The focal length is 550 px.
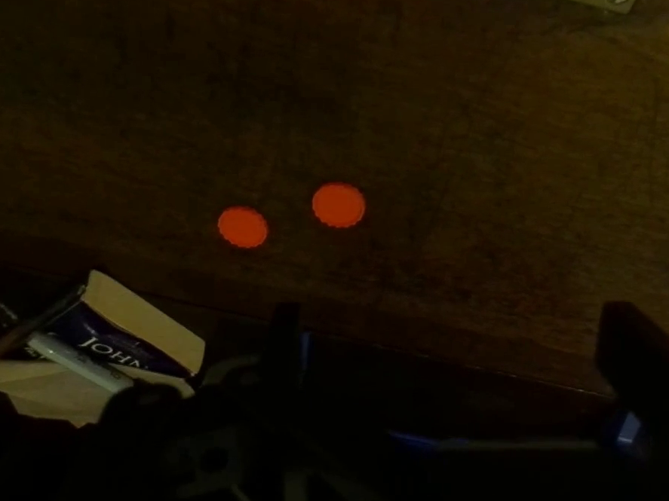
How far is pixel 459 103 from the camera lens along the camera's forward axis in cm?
27.9

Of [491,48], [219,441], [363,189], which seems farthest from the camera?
[363,189]

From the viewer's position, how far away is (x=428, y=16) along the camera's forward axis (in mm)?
253

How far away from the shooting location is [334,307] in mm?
404

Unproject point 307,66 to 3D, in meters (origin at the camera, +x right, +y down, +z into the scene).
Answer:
(-0.014, -0.093, 0.280)

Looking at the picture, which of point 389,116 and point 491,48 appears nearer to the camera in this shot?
point 491,48

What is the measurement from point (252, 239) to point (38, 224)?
0.508 feet

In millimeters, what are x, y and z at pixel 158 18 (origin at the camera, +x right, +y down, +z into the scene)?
(-87, -115, 276)

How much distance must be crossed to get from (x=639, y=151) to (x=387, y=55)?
139 mm

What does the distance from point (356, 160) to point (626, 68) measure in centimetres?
14.1

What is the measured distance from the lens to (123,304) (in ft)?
1.366

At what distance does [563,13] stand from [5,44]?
283 mm

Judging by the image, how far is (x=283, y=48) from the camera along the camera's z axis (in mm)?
275

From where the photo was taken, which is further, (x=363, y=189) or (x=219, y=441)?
(x=363, y=189)

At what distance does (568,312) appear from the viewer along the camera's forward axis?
364mm

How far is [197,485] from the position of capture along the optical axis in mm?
116

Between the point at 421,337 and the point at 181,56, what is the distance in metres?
0.251

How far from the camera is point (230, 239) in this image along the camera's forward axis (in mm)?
371

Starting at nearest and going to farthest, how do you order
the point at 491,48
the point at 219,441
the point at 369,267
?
the point at 219,441, the point at 491,48, the point at 369,267

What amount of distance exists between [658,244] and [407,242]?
14.5cm

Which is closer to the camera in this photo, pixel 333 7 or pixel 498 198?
pixel 333 7

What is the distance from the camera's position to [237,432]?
0.365ft

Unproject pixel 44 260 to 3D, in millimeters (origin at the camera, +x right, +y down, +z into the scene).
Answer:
(-216, 7, 420)
